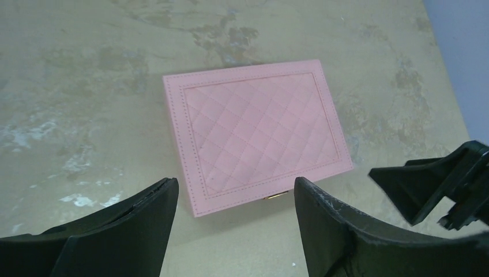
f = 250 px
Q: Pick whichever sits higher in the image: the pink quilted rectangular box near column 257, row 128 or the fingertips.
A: the pink quilted rectangular box near column 257, row 128
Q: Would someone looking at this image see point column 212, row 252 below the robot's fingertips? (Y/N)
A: Y
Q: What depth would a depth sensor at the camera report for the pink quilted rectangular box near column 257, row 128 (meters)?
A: 0.315 m
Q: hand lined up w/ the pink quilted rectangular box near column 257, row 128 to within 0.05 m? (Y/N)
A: N
